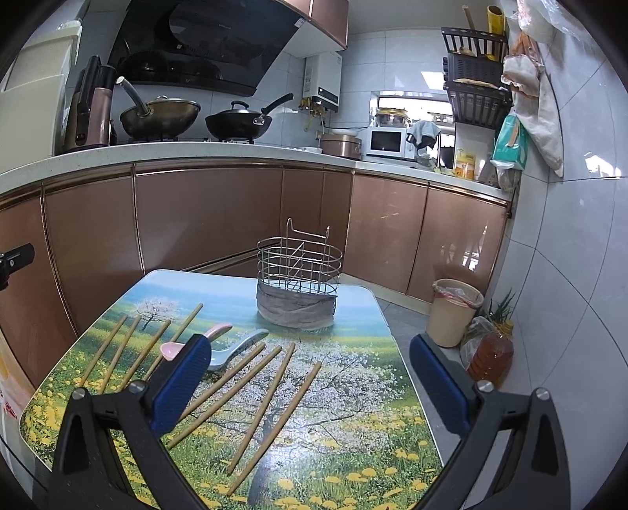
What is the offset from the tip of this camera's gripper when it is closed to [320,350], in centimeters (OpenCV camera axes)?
(1.4, 10.6, 25.2)

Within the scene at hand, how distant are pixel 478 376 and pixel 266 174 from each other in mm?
1125

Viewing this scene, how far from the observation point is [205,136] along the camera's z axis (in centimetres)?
108.1

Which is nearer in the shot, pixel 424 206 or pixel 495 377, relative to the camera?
pixel 495 377

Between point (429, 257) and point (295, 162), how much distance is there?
0.85m

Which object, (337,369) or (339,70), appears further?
(339,70)

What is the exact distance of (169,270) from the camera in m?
0.58

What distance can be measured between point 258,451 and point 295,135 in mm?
1841

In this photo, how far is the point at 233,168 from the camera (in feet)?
2.31

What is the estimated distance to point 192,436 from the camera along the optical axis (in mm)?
205

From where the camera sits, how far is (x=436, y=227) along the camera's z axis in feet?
3.73

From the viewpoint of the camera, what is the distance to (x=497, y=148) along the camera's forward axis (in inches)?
27.69

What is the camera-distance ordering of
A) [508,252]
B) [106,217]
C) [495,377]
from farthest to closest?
[508,252]
[495,377]
[106,217]

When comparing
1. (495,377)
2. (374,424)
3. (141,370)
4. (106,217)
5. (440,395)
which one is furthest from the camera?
(495,377)

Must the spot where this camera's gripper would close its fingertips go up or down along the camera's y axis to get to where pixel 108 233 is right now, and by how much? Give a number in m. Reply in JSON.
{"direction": "up", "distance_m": 0.114}

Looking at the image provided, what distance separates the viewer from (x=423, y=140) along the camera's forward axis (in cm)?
128.2

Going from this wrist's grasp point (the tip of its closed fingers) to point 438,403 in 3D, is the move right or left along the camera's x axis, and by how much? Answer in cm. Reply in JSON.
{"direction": "right", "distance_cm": 4.9}

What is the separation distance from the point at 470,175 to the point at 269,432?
5.723 ft

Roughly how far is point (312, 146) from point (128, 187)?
162.2cm

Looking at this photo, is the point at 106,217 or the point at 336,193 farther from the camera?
the point at 336,193

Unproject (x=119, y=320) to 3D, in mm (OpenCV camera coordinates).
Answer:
(-386, 112, 361)

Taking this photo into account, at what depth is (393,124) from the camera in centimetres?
158.3

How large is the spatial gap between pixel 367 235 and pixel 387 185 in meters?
0.32

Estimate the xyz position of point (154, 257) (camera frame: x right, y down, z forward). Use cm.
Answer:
(-43.9, -2.1, 57.2)

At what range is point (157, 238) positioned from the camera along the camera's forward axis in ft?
1.86

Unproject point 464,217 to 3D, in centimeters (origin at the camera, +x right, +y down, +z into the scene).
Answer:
(77.9, -23.9, 102.7)

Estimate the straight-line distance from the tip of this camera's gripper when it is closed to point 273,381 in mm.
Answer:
226
